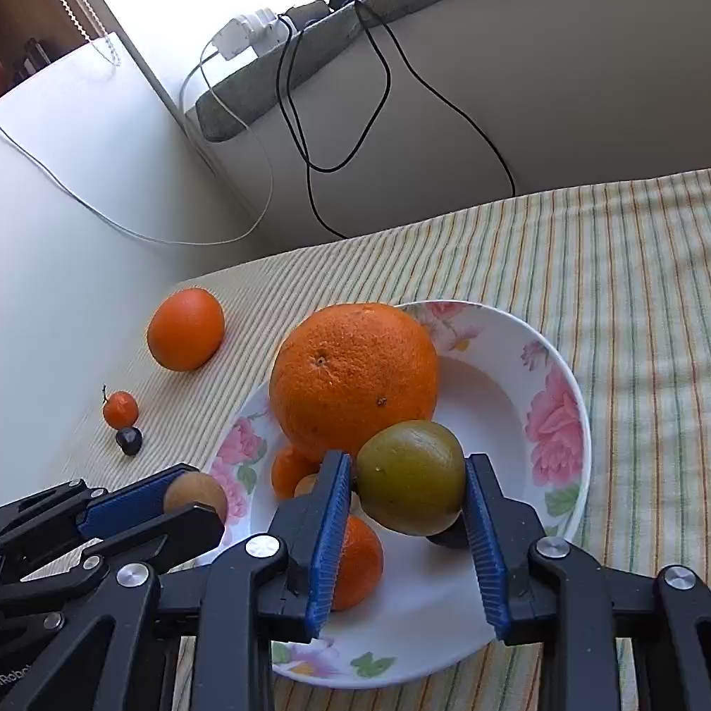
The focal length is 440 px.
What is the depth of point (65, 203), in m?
0.41
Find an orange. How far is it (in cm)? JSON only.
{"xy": [356, 369], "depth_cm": 16.2}
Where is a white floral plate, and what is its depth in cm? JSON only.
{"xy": [509, 397], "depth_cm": 17.1}
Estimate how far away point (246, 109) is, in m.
0.49
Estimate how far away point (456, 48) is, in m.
0.37
